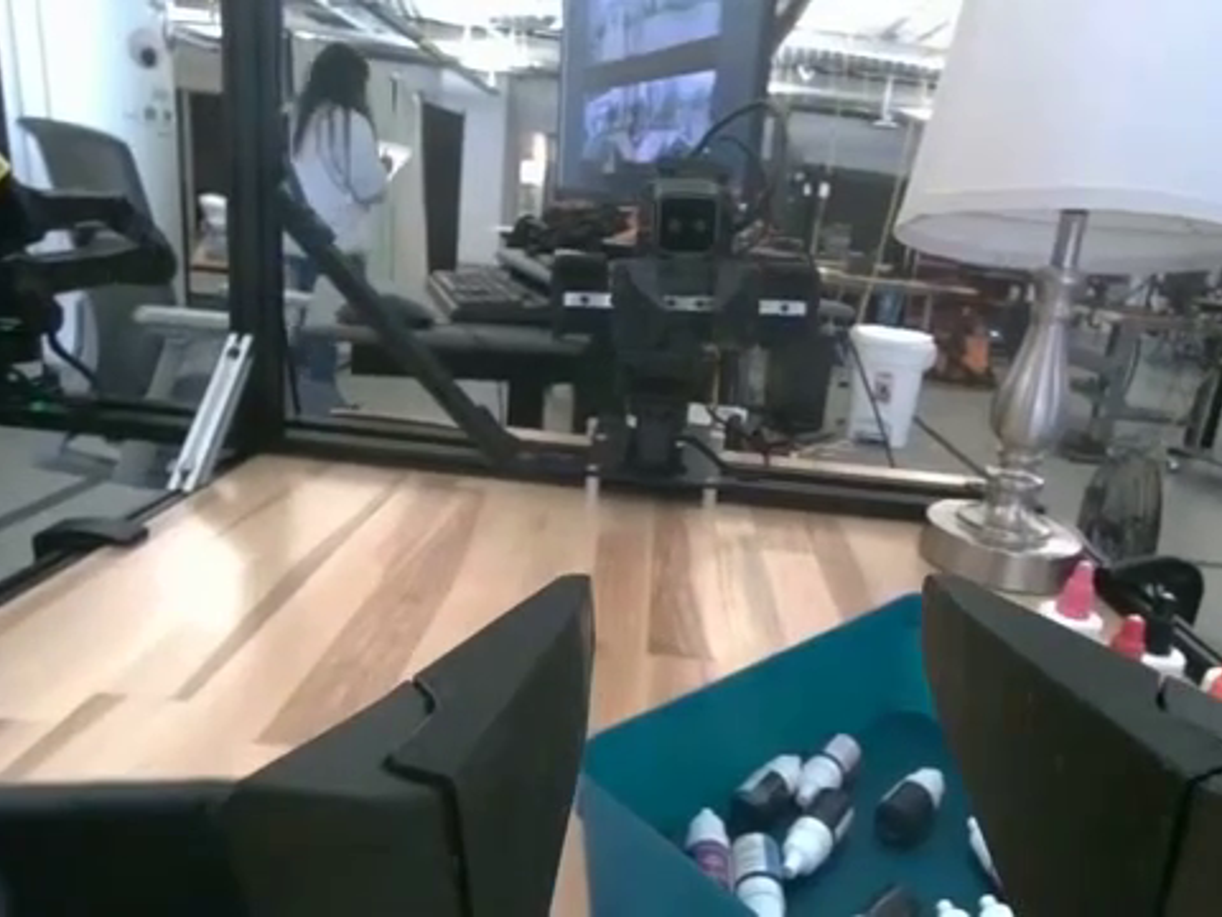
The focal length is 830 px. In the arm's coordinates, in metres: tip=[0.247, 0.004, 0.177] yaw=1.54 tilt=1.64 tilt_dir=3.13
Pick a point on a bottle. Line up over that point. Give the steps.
Bottle: at (907, 813)
Spot straight below the gripper: below the picture
Gap right in the picture ≈ 0.118 m
Gap up in the picture ≈ 0.199 m
Picture right, in the arm's axes = (cos(yaw), sin(yaw)) = (cos(1.54), sin(1.54)) = (0.031, 1.000)
Picture up, in the arm's axes = (-sin(yaw), cos(yaw)) = (-1.000, 0.031)
Move = gap right × picture right + gap up × picture up = 0.118 × (0.031, 1.000) + 0.199 × (-1.000, 0.031) = (-0.195, 0.124) m
Goal = tip + move = (0.247, 0.004) + (-0.195, 0.124) = (0.052, 0.128) m
Distance to move = √((-0.195)² + 0.124²) = 0.231 m
Lined up before the move (within 0.02 m)? 0.231 ≥ 0.02, so no
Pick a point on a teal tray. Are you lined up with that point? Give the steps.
Teal tray: at (843, 683)
Spot straight below the gripper: below the picture
Gap right in the picture ≈ 0.100 m
Gap up in the picture ≈ 0.269 m
Picture right, in the arm's axes = (cos(yaw), sin(yaw)) = (cos(1.54), sin(1.54)) = (0.031, 1.000)
Picture up, in the arm's axes = (-sin(yaw), cos(yaw)) = (-1.000, 0.031)
Move = gap right × picture right + gap up × picture up = 0.100 × (0.031, 1.000) + 0.269 × (-1.000, 0.031) = (-0.266, 0.108) m
Goal = tip + move = (0.247, 0.004) + (-0.266, 0.108) = (-0.019, 0.112) m
Distance to move = √((-0.266)² + 0.108²) = 0.287 m
Lined up (within 0.02 m)? 0.287 ≥ 0.02, so no
